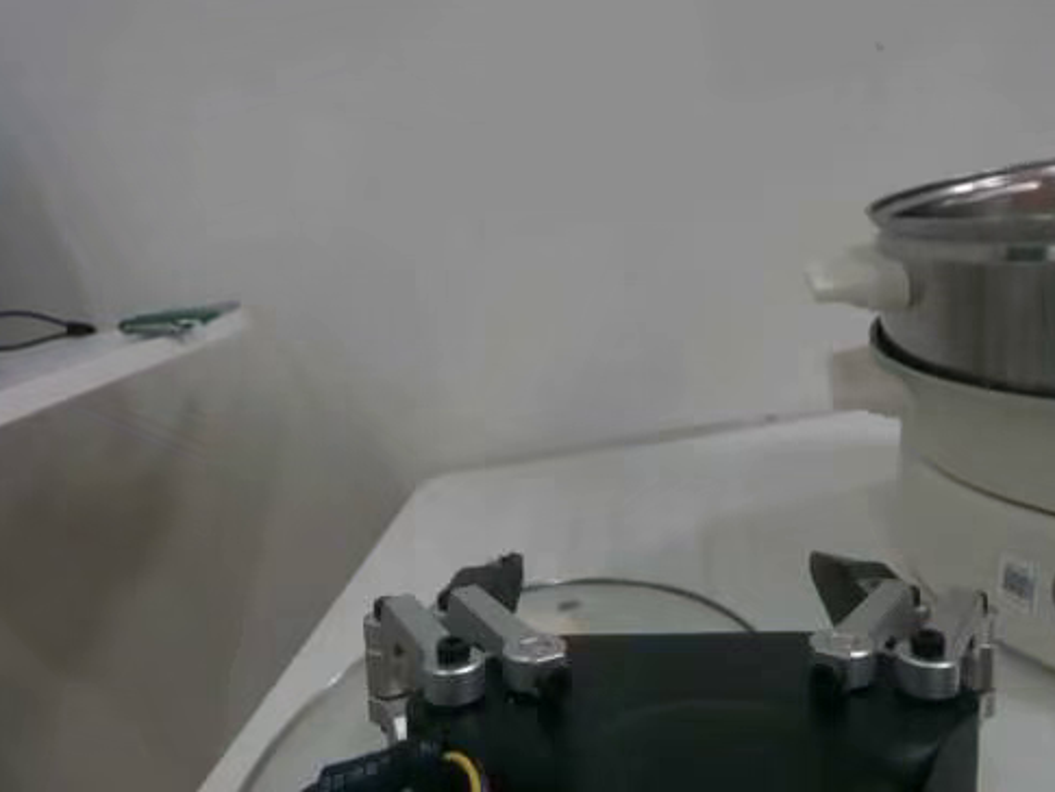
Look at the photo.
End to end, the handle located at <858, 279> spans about 51 mm.
